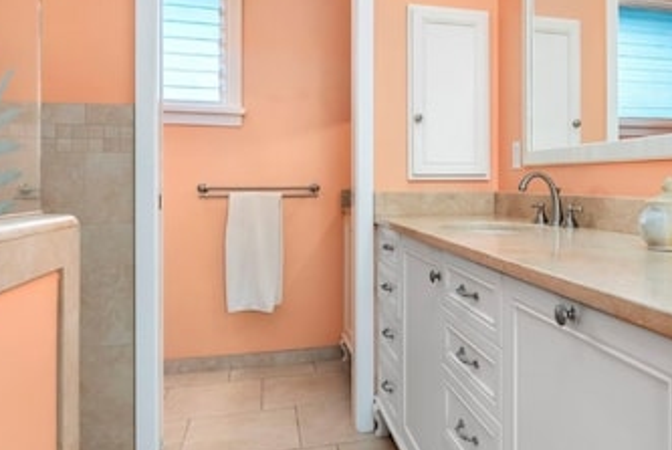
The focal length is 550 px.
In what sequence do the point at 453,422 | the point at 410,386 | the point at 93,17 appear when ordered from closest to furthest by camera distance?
the point at 453,422, the point at 410,386, the point at 93,17

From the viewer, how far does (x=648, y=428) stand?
629 mm

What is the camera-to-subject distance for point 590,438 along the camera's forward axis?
29.8 inches

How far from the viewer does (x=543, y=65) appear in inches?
76.7

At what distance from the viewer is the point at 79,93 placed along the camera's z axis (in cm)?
221

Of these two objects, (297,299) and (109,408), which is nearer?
(109,408)

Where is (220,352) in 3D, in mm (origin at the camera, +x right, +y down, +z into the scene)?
(-562, 658, 3178)

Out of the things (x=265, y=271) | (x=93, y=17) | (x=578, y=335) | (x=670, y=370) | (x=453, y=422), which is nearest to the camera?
(x=670, y=370)

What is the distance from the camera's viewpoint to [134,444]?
2291 mm

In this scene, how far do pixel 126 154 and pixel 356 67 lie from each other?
0.93 meters

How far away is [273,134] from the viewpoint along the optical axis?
312 centimetres

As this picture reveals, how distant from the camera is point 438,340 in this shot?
4.91 ft

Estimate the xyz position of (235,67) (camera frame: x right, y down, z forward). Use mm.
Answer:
(-505, -850, 3054)

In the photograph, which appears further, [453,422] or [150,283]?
[150,283]

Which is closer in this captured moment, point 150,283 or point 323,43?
point 150,283

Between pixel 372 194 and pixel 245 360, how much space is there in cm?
134

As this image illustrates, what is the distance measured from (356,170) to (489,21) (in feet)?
3.00

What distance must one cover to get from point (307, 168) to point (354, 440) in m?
1.49

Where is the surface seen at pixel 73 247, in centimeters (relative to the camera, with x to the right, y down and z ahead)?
(-54, 4, 135)

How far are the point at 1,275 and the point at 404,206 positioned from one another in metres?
1.58

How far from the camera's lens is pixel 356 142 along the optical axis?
7.62 ft

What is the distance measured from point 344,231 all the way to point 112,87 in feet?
4.66

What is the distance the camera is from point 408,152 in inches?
92.4
